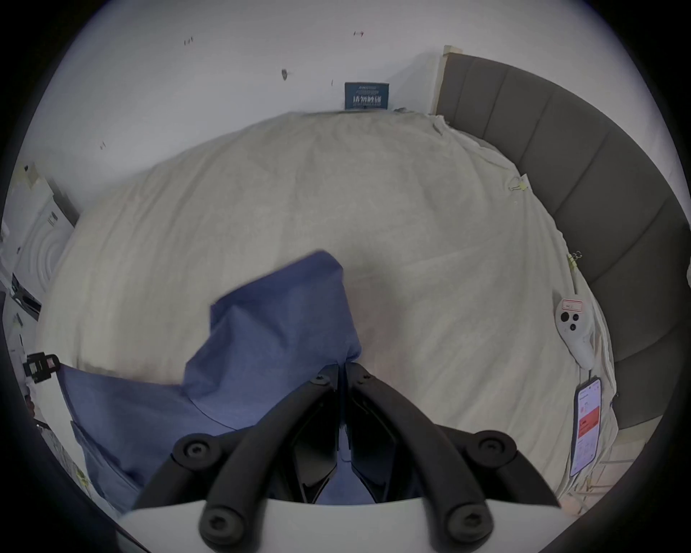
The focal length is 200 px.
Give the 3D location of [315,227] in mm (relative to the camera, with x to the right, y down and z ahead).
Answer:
(-42, -68, 271)

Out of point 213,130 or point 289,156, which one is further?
point 213,130

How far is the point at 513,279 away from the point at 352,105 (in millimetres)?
822

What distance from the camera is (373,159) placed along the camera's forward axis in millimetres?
359

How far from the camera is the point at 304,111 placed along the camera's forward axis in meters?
0.621

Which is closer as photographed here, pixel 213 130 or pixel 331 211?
pixel 331 211

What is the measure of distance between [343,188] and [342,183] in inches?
0.67

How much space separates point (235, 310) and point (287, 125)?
0.600 meters

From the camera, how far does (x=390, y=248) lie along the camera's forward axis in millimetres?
250

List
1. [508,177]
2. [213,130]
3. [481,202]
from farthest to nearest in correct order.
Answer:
[213,130]
[508,177]
[481,202]

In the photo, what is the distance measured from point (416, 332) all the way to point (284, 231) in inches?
8.31

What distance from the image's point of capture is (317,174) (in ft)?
1.103

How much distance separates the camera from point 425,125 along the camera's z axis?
481 mm

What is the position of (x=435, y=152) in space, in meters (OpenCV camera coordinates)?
(0.203, -0.282, 0.380)

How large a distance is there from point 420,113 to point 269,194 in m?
0.680

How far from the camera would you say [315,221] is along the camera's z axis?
0.277 metres

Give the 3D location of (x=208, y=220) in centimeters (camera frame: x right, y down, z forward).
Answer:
(-23.4, -9.6, 29.2)

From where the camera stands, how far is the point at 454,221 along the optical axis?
270 mm

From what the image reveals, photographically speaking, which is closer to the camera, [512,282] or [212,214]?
[512,282]

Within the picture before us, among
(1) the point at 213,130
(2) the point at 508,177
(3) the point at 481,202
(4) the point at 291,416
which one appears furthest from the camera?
(1) the point at 213,130

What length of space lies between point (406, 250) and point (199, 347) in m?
0.281

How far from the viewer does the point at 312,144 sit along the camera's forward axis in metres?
0.411

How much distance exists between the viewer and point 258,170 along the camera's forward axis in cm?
36.1
